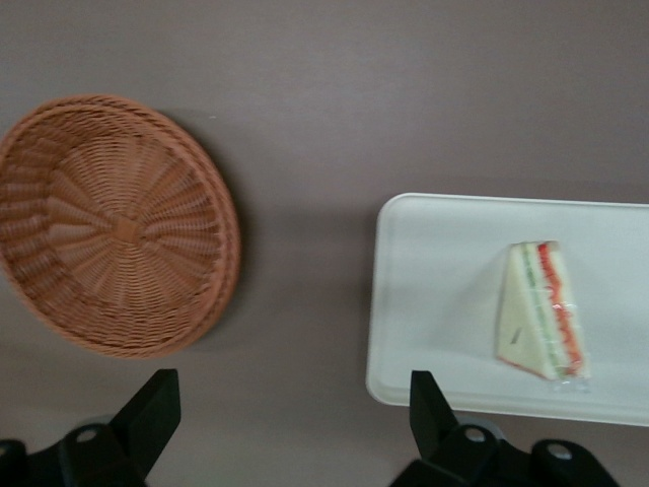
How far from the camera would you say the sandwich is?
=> Around 39.0 cm
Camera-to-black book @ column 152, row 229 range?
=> Not in this picture
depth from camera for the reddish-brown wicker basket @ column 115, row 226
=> Around 46.2 cm
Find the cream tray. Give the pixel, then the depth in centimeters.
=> column 426, row 305, 46.5 cm
